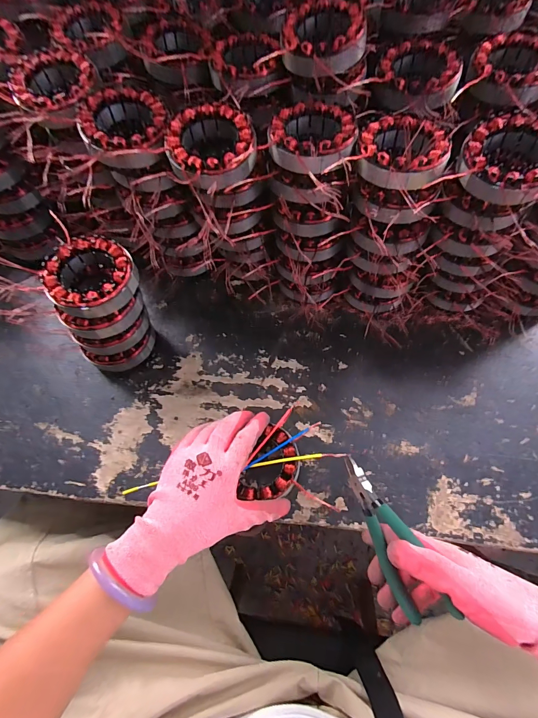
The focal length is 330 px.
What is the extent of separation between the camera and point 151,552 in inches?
10.34

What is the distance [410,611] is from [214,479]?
215 mm

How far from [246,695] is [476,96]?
2.335 feet

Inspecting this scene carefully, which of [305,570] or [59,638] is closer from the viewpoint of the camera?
[59,638]

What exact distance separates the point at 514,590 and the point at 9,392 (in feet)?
1.878

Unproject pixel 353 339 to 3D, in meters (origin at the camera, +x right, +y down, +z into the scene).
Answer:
(0.115, -0.024, 0.445)

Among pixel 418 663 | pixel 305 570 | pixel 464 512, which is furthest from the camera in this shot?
pixel 305 570

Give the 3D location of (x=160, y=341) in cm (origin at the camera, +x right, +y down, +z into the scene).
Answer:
(-14.6, -2.0, 46.8)

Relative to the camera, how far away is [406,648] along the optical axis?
38.3 centimetres

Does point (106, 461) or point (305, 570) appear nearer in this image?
point (106, 461)

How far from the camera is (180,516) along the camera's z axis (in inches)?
10.86

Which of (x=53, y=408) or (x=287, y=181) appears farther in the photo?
(x=53, y=408)

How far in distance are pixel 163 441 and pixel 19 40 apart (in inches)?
19.19

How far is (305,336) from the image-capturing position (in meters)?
0.454

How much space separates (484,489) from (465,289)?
0.237 meters

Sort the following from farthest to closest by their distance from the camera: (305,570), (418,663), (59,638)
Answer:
(305,570)
(418,663)
(59,638)

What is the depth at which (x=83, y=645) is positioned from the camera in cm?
24.6

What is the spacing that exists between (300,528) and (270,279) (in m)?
0.667

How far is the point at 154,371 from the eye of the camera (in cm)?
44.4

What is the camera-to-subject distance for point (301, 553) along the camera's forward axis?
0.804 meters

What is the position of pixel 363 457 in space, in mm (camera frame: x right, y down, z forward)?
(110, 115, 368)

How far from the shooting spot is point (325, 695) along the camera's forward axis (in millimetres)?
340

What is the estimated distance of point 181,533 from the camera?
0.892 feet
